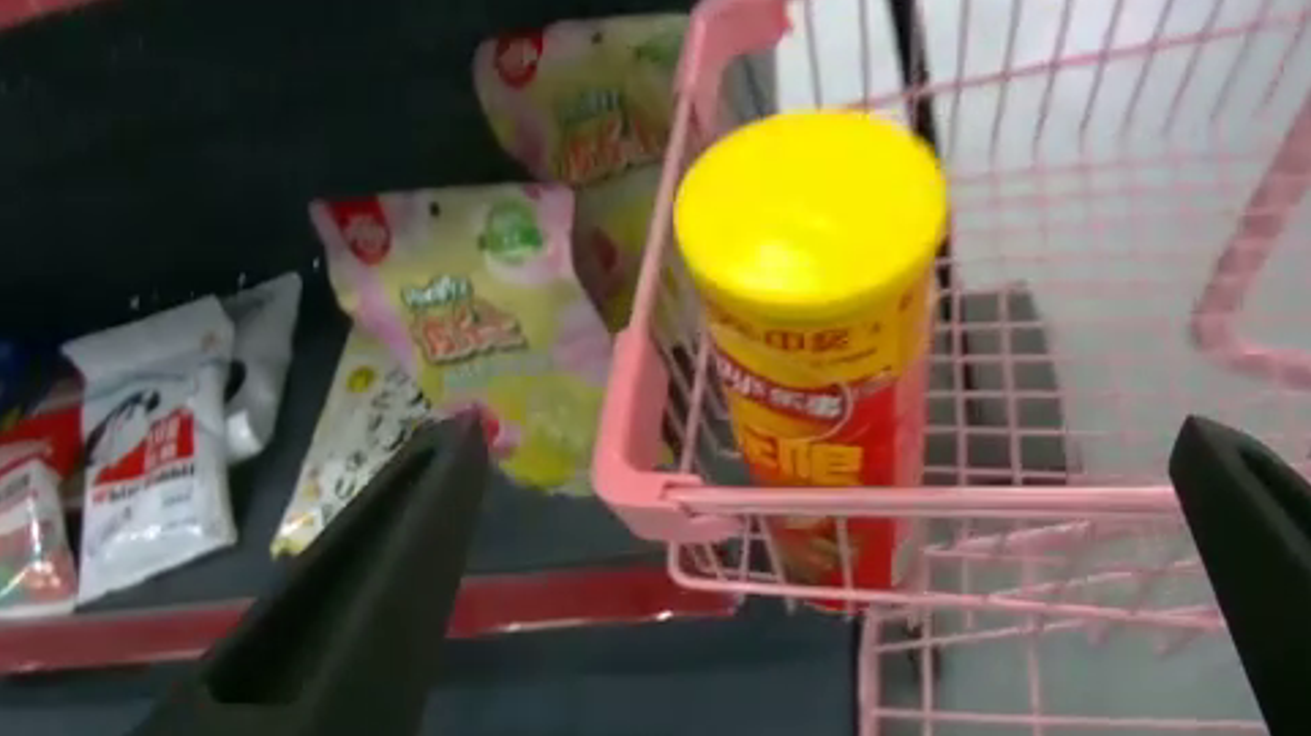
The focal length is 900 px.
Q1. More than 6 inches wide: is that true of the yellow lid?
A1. no

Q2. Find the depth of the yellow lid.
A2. approx. 8.6 inches

